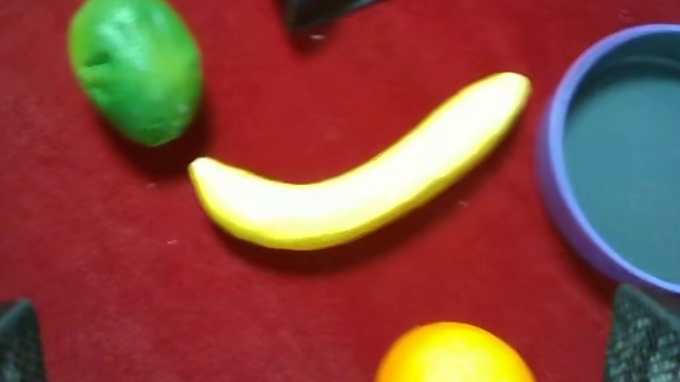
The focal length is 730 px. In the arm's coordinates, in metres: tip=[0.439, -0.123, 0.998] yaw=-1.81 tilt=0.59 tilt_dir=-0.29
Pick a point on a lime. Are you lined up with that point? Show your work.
Lime: pixel (134, 48)
Spot straight below the gripper: (291, 320)
Offset right in the picture ≈ -0.078 m
Offset up in the picture ≈ 0.131 m
Picture right, in the arm's axes = (cos(yaw), sin(yaw)) = (cos(-1.81), sin(-1.81)) = (-0.237, -0.972)
Picture up, in the arm's axes = (-sin(yaw), cos(yaw)) = (0.972, -0.237)
Move = offset right × picture right + offset up × picture up = -0.078 × (-0.237, -0.972) + 0.131 × (0.972, -0.237) = (0.146, 0.045) m
Goal = tip + move = (0.439, -0.123) + (0.146, 0.045) = (0.585, -0.078) m
Distance to move = √(0.146² + 0.045²) = 0.153 m
Lined up (within 0.02 m)? 0.153 ≥ 0.02, so no
